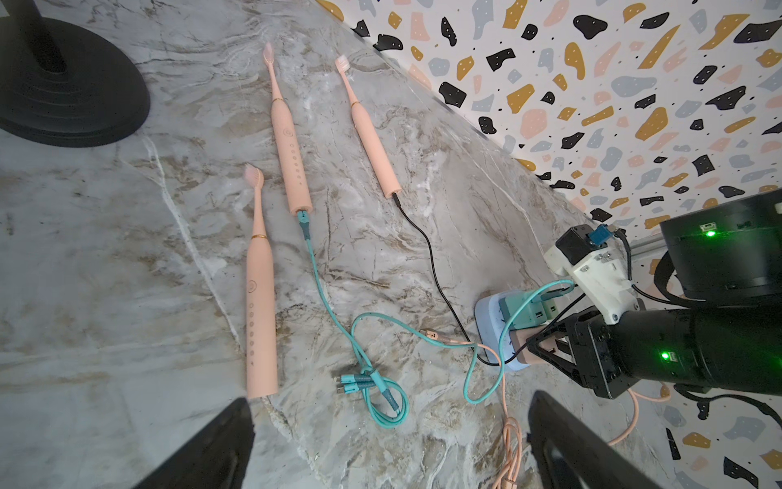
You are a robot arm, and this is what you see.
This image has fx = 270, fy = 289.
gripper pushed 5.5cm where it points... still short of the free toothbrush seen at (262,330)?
Yes.
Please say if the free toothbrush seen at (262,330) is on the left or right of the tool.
Left.
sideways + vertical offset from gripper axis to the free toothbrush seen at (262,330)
10.8cm to the left, 7.5cm down.
